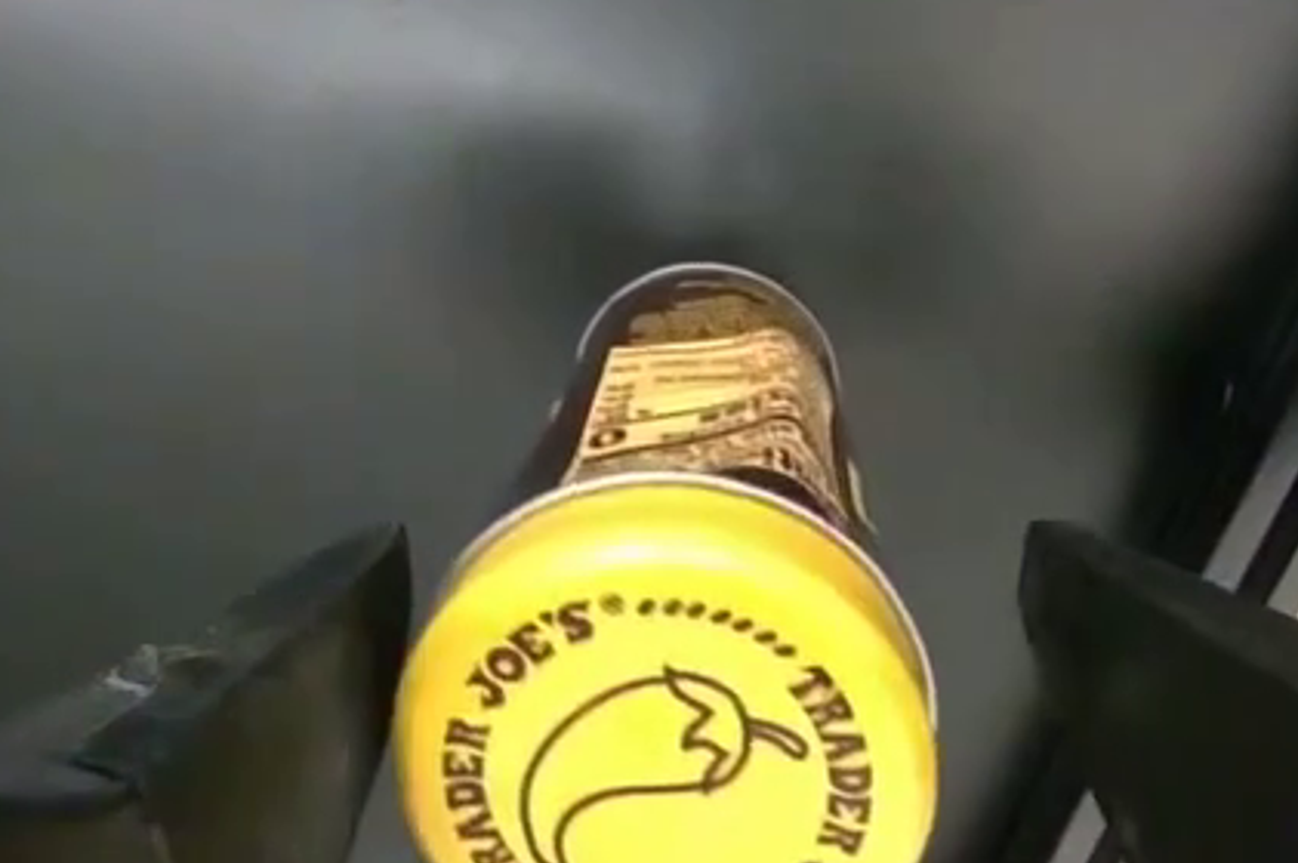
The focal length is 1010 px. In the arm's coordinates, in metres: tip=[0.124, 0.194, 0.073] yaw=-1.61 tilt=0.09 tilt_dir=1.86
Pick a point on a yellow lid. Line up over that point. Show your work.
Yellow lid: pixel (667, 728)
Going straight down, the gripper lands at: (745, 578)
Gap right in the image ≈ -0.006 m
Gap up in the image ≈ 0.001 m
Image right, in the arm's axes = (cos(yaw), sin(yaw)) = (cos(-1.61), sin(-1.61)) = (-0.039, -0.999)
Image up, in the arm's axes = (-sin(yaw), cos(yaw)) = (0.999, -0.039)
Move = gap right × image right + gap up × image up = -0.006 × (-0.039, -0.999) + 0.001 × (0.999, -0.039) = (0.001, 0.006) m
New position = tip + move = (0.124, 0.194) + (0.001, 0.006) = (0.125, 0.200) m
Distance to move = √(0.001² + 0.006²) = 0.006 m
Lined up before moving (within 0.02 m)? 0.006 < 0.02, so yes
